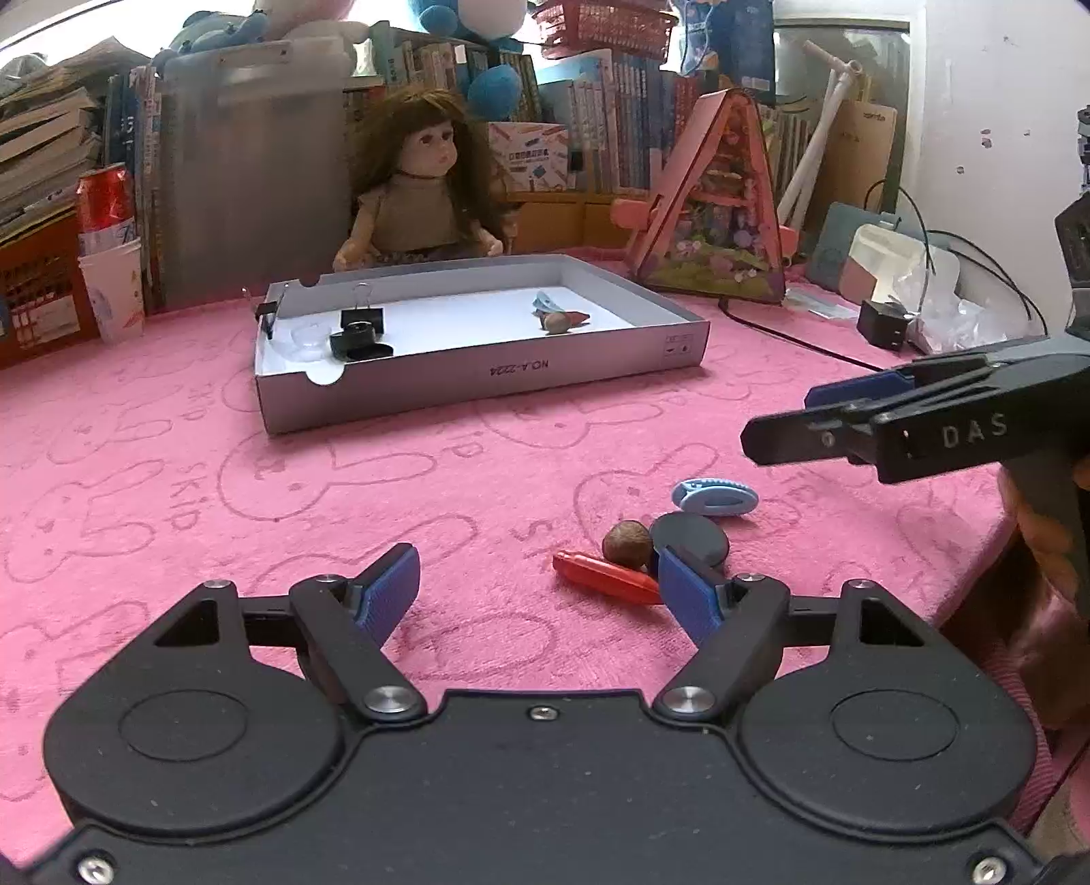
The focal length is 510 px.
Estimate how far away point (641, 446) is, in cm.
26.8
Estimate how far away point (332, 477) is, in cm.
22.5
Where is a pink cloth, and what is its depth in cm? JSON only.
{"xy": [145, 480], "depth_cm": 20.6}
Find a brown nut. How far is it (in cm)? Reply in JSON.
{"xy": [626, 545], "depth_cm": 17.9}
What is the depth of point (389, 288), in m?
0.456
